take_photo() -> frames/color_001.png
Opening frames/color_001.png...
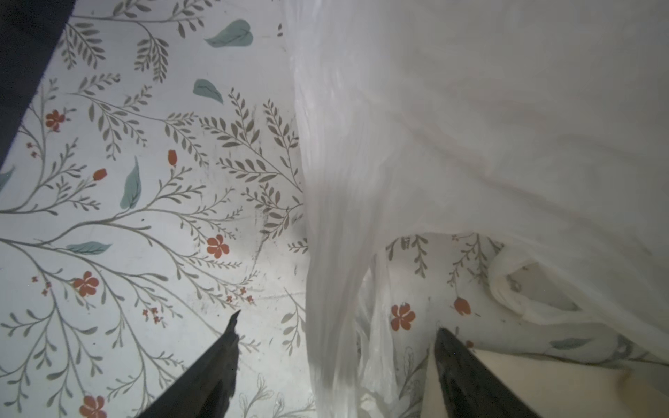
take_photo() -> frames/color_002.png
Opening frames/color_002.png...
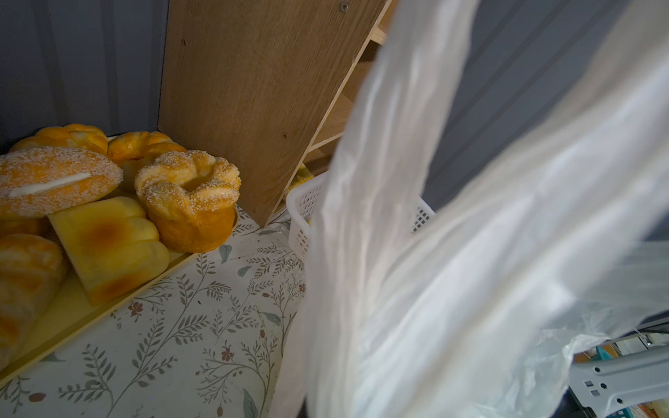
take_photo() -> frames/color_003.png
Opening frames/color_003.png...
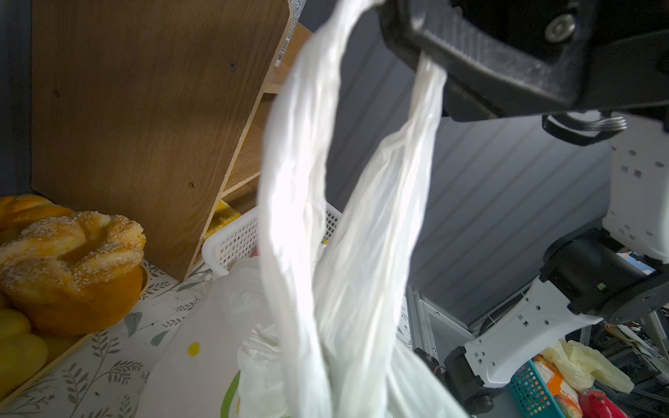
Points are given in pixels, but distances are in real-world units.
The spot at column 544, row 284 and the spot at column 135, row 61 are 58.5 centimetres apart.
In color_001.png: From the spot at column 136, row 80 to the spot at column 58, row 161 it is 7.3 centimetres.
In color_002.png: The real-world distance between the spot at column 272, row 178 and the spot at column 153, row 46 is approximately 24.2 centimetres.
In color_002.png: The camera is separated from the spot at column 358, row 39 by 24.3 centimetres.
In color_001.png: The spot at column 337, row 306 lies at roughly 15.0 centimetres from the camera.
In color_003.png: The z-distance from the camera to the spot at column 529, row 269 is 66.5 centimetres.
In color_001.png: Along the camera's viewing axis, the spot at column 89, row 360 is 15.3 centimetres out.
